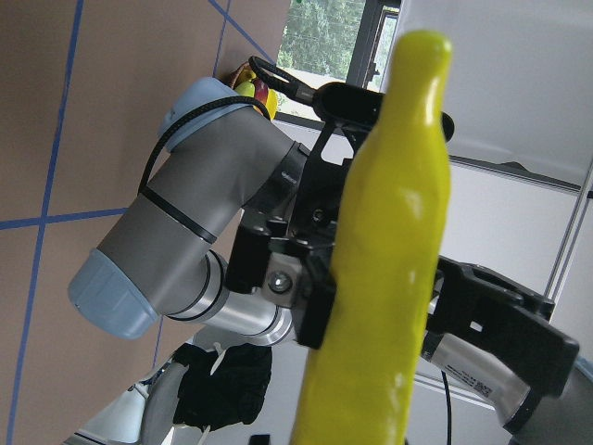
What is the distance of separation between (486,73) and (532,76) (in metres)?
0.240

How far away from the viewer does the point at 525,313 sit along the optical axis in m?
0.143

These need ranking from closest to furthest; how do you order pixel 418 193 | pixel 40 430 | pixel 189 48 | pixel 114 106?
pixel 418 193, pixel 114 106, pixel 40 430, pixel 189 48

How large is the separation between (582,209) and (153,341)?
1112mm

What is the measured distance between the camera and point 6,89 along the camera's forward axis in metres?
0.453

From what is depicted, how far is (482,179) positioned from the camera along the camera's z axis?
2.310 m

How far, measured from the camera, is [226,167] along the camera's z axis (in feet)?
1.207

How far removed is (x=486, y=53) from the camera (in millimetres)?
2390

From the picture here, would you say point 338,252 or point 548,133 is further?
point 548,133

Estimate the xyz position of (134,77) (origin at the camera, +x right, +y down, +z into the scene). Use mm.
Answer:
(-247, -225, 657)

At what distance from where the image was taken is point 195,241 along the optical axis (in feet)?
1.226

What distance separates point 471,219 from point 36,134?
7.276 feet

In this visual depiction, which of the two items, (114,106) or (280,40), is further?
(280,40)

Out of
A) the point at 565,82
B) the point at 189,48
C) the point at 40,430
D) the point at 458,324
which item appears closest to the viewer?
the point at 458,324

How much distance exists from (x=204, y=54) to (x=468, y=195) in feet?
6.099

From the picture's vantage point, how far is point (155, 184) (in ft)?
1.224

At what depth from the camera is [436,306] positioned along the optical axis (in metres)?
0.165

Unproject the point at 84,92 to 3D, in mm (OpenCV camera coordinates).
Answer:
(-279, -174, 565)

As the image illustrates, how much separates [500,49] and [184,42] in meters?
2.185

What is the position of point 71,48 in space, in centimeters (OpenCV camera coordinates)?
(-27.4, -21.4, 52.3)

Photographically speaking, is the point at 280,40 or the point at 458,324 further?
the point at 280,40

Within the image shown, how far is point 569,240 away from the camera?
1.113 m

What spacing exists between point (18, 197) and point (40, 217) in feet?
0.159
